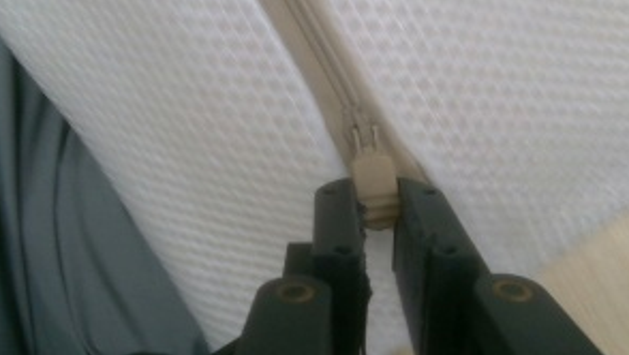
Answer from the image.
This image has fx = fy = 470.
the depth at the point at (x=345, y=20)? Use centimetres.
Somewhere near 12.4 cm.
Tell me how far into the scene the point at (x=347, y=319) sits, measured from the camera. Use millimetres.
The depth is 74 mm.
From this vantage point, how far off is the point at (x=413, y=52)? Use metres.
Around 0.125 m.
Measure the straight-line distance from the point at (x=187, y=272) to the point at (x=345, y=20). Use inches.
They're about 3.3 in apart.
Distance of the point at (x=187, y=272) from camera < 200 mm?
Yes
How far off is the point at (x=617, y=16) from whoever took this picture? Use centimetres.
Around 12.9 cm.
